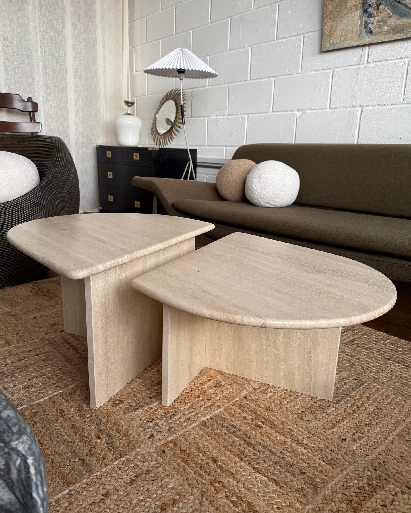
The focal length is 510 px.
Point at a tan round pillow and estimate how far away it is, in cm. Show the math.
Position in the image: (233, 179)
Opposite edges: (225, 199), (242, 158)
Apparent span = √((242 − 225)² + (199 − 158)²) = 44 px
True span ≈ 23.5 cm
Depth = focal length × true span ÷ apparent span = 510 × 23.5 ÷ 44 = 272.4 cm
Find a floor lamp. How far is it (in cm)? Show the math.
Position in the image: (182, 71)
Opposite edges: (179, 48), (193, 178)
Apparent span = √((193 − 179)² + (178 − 48)²) = 131 px
True span ≈ 76.0 cm
Depth = focal length × true span ÷ apparent span = 510 × 76.0 ÷ 131 = 295.9 cm
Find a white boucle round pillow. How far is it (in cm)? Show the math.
Position in the image: (272, 185)
Opposite edges: (245, 187), (299, 182)
Apparent span = √((299 − 245)² + (187 − 182)²) = 54 px
True span ≈ 26.2 cm
Depth = focal length × true span ÷ apparent span = 510 × 26.2 ÷ 54 = 247.4 cm
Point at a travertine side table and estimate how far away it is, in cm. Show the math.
Position in the image: (107, 284)
Opposite edges: (99, 215), (123, 386)
Apparent span = √((123 − 99)² + (386 − 215)²) = 173 px
True span ≈ 56.8 cm
Depth = focal length × true span ÷ apparent span = 510 × 56.8 ÷ 173 = 167.4 cm
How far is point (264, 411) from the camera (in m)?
1.602
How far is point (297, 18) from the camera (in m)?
2.791
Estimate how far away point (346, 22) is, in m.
2.577
